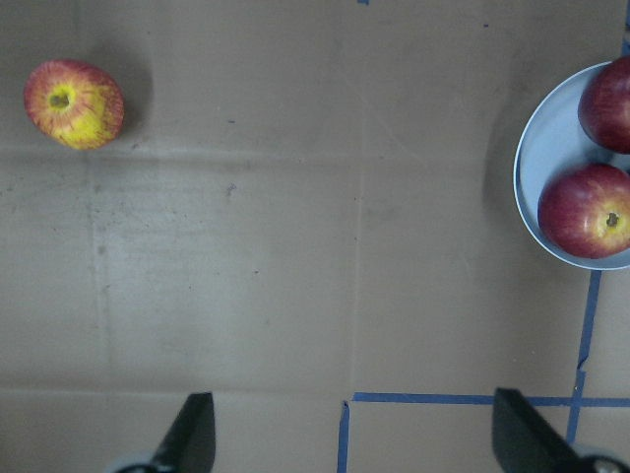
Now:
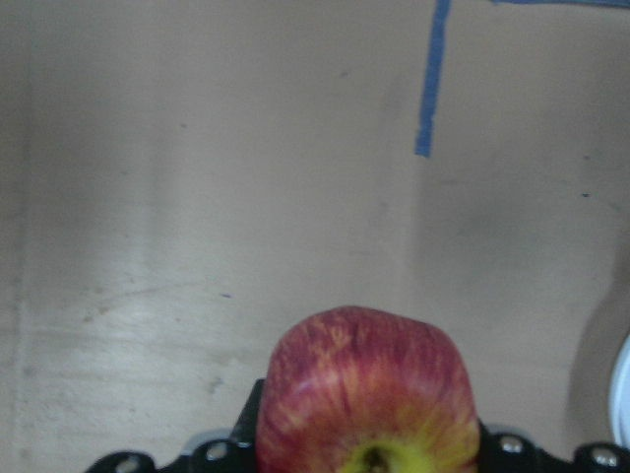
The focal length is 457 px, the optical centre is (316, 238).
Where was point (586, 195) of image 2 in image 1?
[486, 25]
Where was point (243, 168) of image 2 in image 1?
[236, 25]
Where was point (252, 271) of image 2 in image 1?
[249, 102]
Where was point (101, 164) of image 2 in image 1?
[134, 29]
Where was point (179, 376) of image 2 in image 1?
[204, 184]
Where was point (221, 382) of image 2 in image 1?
[235, 187]
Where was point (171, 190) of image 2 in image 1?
[186, 45]
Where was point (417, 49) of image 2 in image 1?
out of view
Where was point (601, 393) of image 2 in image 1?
[507, 175]
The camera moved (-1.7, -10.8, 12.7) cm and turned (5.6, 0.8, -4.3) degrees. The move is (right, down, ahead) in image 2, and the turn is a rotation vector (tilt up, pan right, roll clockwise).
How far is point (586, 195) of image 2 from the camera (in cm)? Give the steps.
Same point in image 1: (486, 25)
Lens distortion: small
Without the rotation = (486, 25) rotated by (-5.6, -0.8, 4.3) degrees = (486, 90)
Disparity in y = 90 - 195 = -105 px
Pixels from centre = 90 - 238 = -148 px
Depth = (focal length · move down - pixels from centre · move ahead) / disparity = (457 · (-10.8) - (-148) · 12.7) / (-105) = (-4935.6 - (-1879.6)) / (-105) = -3056 / (-105) = 29.1 cm
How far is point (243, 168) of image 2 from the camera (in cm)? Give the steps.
Same point in image 1: (236, 25)
Lens distortion: small
Without the rotation = (236, 25) rotated by (-5.6, -0.8, 4.3) degrees = (247, 71)
Disparity in y = 71 - 168 = -97 px
Pixels from centre = 71 - 238 = -167 px
Depth = (focal length · move down - pixels from centre · move ahead) / disparity = (457 · (-10.8) - (-167) · 12.7) / (-97) = (-4935.6 - (-2120.9)) / (-97) = -2814.7 / (-97) = 29.0 cm
